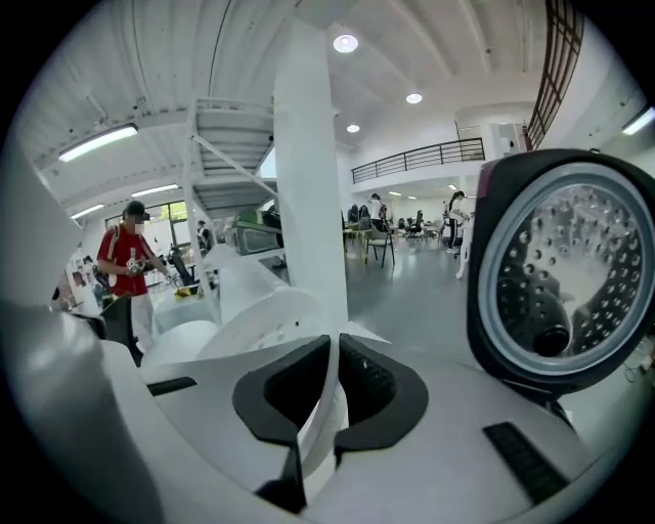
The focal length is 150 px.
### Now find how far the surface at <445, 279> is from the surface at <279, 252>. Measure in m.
2.364 metres.

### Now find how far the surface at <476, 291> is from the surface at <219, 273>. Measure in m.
2.474 metres.

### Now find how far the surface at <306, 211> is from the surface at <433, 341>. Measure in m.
1.421 metres.

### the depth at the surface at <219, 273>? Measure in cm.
185.5 centimetres.

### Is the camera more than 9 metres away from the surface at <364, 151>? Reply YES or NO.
NO.

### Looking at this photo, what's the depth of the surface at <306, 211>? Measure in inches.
26.4 inches.

